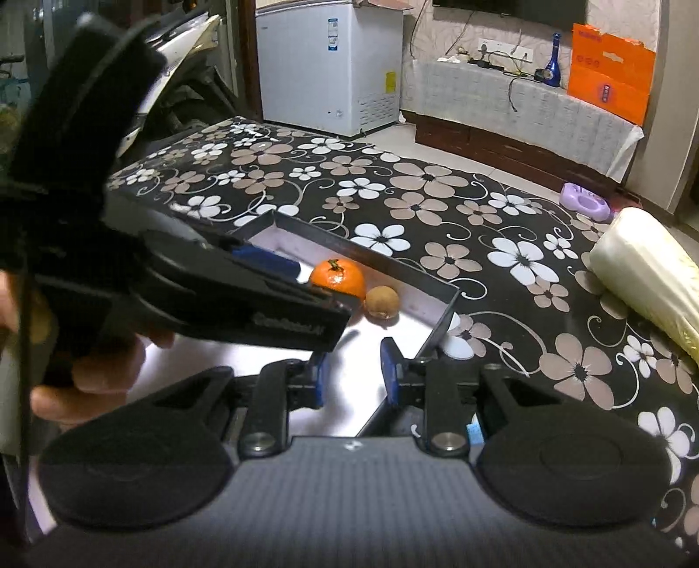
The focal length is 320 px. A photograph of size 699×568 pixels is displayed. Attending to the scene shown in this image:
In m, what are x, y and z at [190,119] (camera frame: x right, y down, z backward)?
(-0.699, -0.632, -1.147)

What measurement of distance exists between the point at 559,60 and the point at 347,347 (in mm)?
1927

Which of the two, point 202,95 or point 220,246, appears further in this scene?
point 202,95

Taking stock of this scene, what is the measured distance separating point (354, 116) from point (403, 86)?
0.552 metres

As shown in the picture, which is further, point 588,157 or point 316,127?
point 316,127

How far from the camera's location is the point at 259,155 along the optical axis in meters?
0.487

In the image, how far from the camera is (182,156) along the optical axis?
509 mm

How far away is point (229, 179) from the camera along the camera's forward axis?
425 mm

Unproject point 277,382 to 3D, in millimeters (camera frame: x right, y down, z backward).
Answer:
(-21, 30, -82)

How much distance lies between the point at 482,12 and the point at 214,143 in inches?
72.83

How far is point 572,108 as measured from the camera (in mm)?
1110

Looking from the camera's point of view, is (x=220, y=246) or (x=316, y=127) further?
(x=316, y=127)

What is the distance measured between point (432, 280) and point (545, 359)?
109 millimetres

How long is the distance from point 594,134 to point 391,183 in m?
1.375

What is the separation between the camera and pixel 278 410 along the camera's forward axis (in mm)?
68

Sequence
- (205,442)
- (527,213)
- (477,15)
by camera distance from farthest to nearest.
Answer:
1. (477,15)
2. (527,213)
3. (205,442)

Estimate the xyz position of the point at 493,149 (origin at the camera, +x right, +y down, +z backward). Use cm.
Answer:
(72.4, -62.4, -151.1)

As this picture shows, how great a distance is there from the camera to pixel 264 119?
2125 mm

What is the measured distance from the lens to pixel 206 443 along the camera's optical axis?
0.167ft

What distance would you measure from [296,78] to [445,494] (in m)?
2.137

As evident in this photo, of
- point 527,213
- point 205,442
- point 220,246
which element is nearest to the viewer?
point 205,442

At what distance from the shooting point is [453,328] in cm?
22.9

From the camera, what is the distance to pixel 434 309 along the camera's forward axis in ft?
0.711
